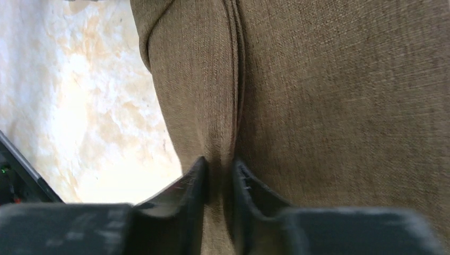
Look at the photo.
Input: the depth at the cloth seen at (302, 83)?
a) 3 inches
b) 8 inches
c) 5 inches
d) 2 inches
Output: c
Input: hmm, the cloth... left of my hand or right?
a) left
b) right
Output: b
